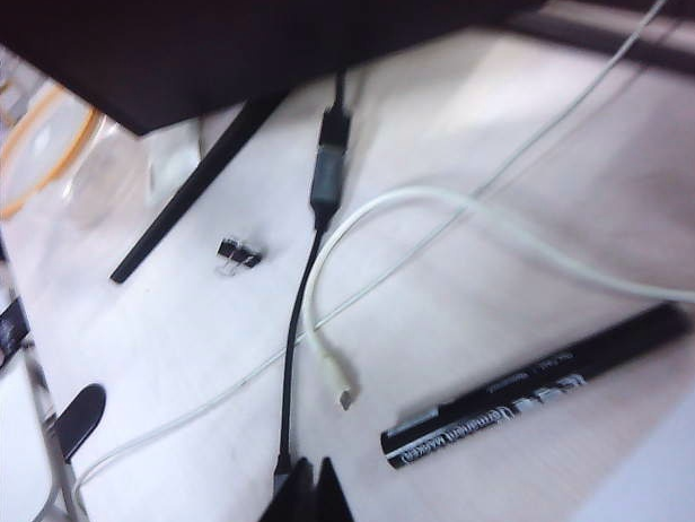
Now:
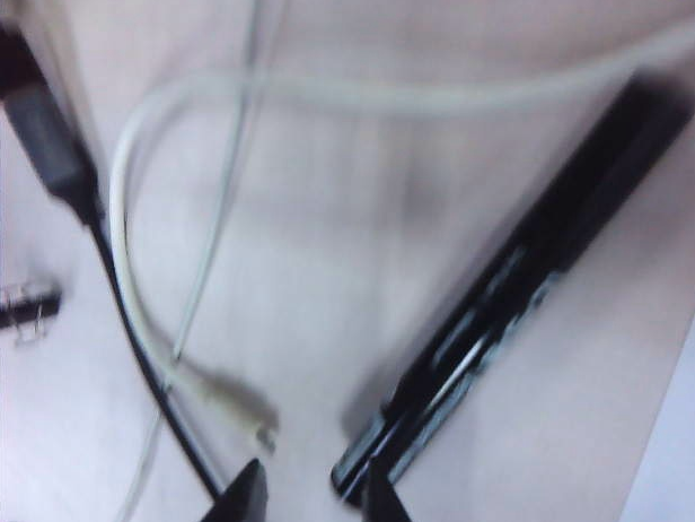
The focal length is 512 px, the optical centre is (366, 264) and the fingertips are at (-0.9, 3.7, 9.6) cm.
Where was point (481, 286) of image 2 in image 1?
[535, 363]
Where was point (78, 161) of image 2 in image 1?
[335, 195]
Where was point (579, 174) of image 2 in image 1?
[618, 331]
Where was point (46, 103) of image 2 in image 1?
[340, 159]
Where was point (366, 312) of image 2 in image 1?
[453, 356]
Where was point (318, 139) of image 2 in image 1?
[482, 254]
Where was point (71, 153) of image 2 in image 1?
[335, 190]
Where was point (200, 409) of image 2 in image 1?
[311, 364]
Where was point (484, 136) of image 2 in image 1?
[578, 294]
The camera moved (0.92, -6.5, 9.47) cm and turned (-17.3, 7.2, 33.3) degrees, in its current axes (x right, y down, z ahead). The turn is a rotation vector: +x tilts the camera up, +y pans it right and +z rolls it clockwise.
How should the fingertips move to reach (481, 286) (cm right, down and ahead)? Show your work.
In image 1: (535, 363)
Lens distortion: small
Without the rotation = (535, 363) rotated by (17.3, -7.2, -33.3) degrees = (453, 126)
Shift in y = 126 − 286 = -160 px
Pixels from centre = 126 − 264 = -138 px
Depth = (focal length × move down − pixels from centre × move ahead) ÷ shift = (512 × (-6.5) − (-138) × 9.47) ÷ (-160) = (-3328 − (-1306.86)) ÷ (-160) = -2021.14 ÷ (-160) = 12.6 cm
Right of the camera = (x − centre x) × depth ÷ focal length = (481 − 366) × 12.6 ÷ 512 = 2.8 cm
Down from the camera = (y − centre y) × depth ÷ focal length = (286 − 264) × 12.6 ÷ 512 = 0.5 cm
Offset = (right, down, depth) − fingertips = (2.8, 0.5, 12.6) − (-0.9, 3.7, 9.6) = (3.7, -3.2, 3.0) cm
If I closed now, would that point be between the fingertips? no
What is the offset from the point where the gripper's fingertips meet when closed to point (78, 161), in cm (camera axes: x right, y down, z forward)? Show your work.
In image 1: (335, 195)
Lens distortion: small
Without the rotation = (335, 195) rotated by (17.3, -7.2, -33.3) degrees = (184, 84)
Shift in x = 184 − 78 = 106 px
Pixels from centre = 184 − 366 = -182 px
Depth = (focal length × move right − pixels from centre × move ahead) ÷ shift = (512 × 0.92 − (-182) × 9.47) ÷ 106 = (471.04 − (-1723.54)) ÷ 106 = 2194.58 ÷ 106 = 20.7 cm
Right of the camera = (x − centre x) × depth ÷ focal length = (78 − 366) × 20.7 ÷ 512 = -11.6 cm
Down from the camera = (y − centre y) × depth ÷ focal length = (161 − 264) × 20.7 ÷ 512 = -4.2 cm
Offset = (right, down, depth) − fingertips = (-11.6, -4.2, 20.7) − (-0.9, 3.7, 9.6) = (-10.7, -7.9, 11.1) cm
If I closed now, would that point be between the fingertips? no
